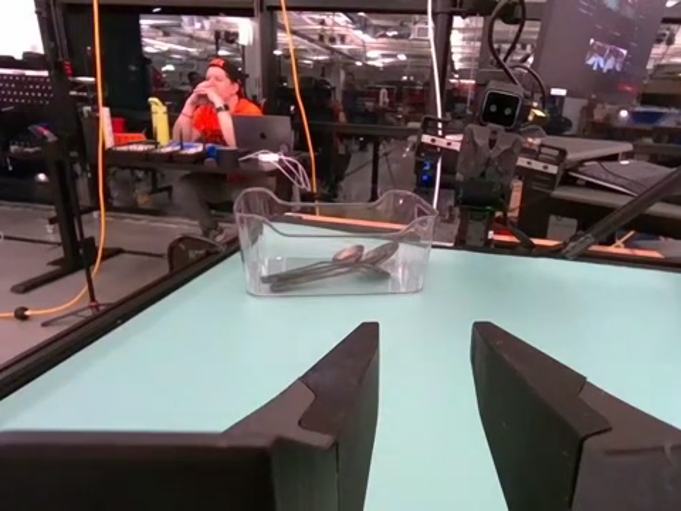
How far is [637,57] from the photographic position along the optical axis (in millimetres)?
1193

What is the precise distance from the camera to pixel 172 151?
2.441 meters

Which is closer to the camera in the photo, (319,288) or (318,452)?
(318,452)

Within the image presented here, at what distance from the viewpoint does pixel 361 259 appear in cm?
57.6

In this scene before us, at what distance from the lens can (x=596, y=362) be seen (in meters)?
0.448

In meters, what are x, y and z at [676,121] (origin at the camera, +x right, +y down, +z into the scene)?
(2.374, -0.952, 3.031)

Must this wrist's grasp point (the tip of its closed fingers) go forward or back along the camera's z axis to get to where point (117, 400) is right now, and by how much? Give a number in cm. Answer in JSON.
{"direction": "forward", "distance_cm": 27.8}

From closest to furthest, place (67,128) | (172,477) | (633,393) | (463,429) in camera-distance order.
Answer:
(172,477)
(463,429)
(633,393)
(67,128)

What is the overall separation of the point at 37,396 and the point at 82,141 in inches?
92.77

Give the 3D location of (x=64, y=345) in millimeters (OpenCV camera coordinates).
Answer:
(-254, 84, 445)

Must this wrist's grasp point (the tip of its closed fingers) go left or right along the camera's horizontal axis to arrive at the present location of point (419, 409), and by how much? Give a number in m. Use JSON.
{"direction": "right", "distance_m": 0.047}

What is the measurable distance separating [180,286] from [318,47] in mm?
3355

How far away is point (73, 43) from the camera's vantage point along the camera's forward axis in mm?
3696

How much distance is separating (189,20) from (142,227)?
1679 millimetres

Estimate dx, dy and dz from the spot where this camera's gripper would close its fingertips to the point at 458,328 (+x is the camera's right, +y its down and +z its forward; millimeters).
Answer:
(116, 64, 408)

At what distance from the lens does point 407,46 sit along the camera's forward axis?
343.9 centimetres

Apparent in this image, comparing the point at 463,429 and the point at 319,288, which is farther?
the point at 319,288

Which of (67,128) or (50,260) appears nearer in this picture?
(67,128)

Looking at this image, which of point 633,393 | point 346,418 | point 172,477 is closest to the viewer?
point 172,477

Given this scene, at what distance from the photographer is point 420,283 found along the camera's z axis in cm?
60.2

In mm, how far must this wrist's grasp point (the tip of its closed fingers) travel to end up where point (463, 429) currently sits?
286

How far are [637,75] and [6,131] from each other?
2.828 metres

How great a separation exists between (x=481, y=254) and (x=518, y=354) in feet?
2.316

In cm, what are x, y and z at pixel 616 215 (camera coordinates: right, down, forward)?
(44.1, -6.5, 69.5)

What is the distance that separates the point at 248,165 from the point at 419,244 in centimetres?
193.2

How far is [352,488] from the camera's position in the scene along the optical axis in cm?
7.1

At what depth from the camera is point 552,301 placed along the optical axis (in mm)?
585
